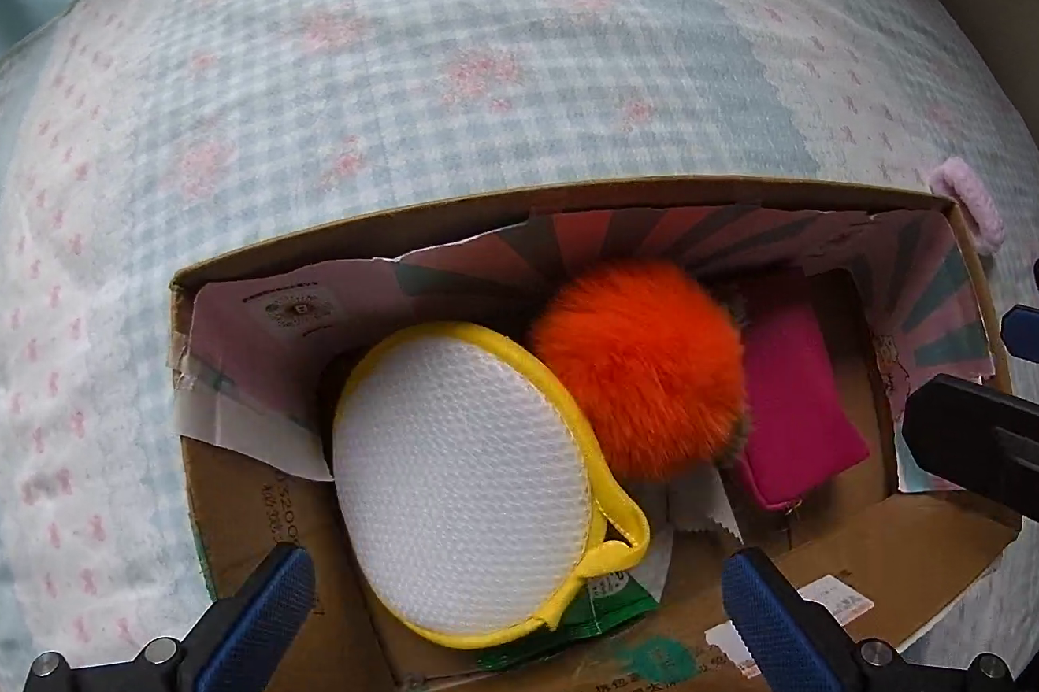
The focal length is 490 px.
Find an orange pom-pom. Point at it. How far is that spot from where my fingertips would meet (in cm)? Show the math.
Where the fingertips would meet: at (521, 537), depth ~ 13.1 cm
Orange pom-pom: at (640, 346), depth ~ 13.4 cm
Ahead = object depth - fingertip depth = 13.4 - 13.1 = 0.3 cm
Right of the fingertips ~ 3.4 cm
Down from the fingertips ~ -5.3 cm
Straight-line distance = sqrt(ahead**2 + right**2 + down**2) = sqrt(0.3**2 + 3.4**2 + (-5.3)**2) = 6.3 cm
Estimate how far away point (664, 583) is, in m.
0.212
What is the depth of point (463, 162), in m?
0.222
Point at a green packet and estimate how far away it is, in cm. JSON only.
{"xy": [614, 598], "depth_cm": 17.9}
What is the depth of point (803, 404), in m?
0.178
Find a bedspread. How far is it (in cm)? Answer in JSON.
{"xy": [246, 86], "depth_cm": 21.4}
